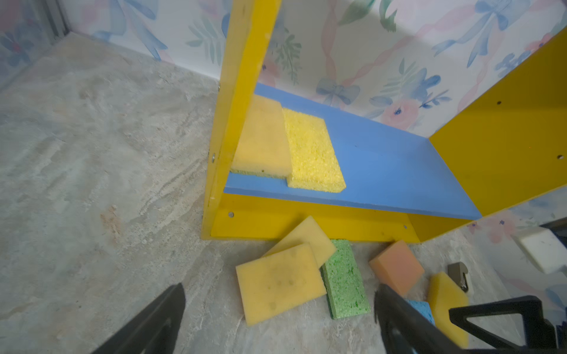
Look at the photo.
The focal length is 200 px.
Along where the gripper points, the separation between its tips and the orange sponge at (396, 267) is 21.1 cm.
Along where the gripper points, the separation between its tips and the yellow block at (280, 280) is 12.8 cm.
Along where the gripper points, the separation between its tips and the light green sponge at (341, 273) is 17.9 cm.
Along where the gripper points, the separation between its tips and the pale yellow sponge at (316, 170) is 16.1 cm.
In the photo, the orange sponge at (396, 267) is found to the right of the gripper.
